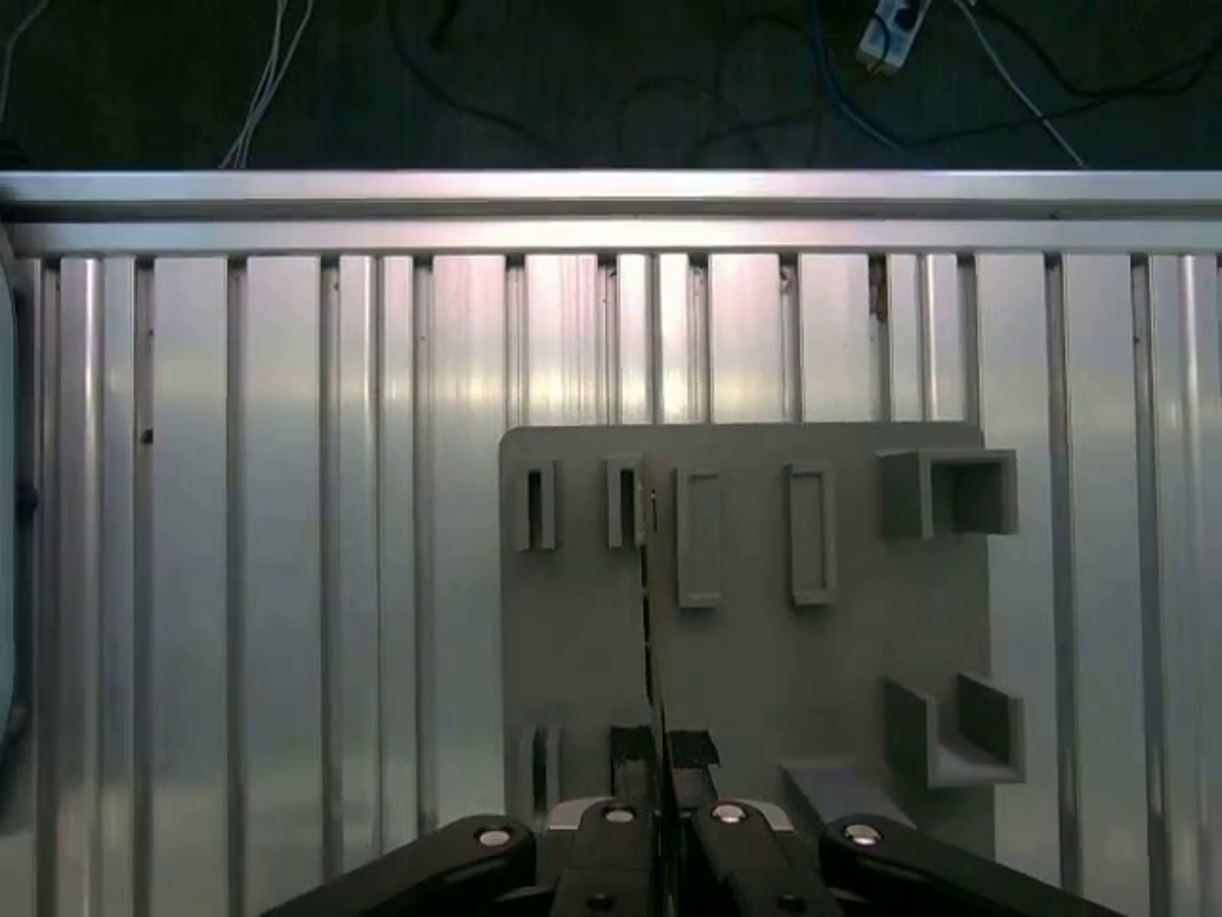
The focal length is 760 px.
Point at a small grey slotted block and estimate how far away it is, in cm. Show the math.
Pixel: (986, 753)
Edges: (887, 734), (1022, 727)
Size in pixels = sqrt((1022 - 887)**2 + (734 - 727)**2) = 135 px
True size ~ 5.0 cm
Distance = focal length * true size / size in pixels = 760 * 5.0 / 135 = 28.1 cm
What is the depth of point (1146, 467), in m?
0.334
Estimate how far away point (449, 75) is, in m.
1.159
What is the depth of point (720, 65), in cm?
117.0
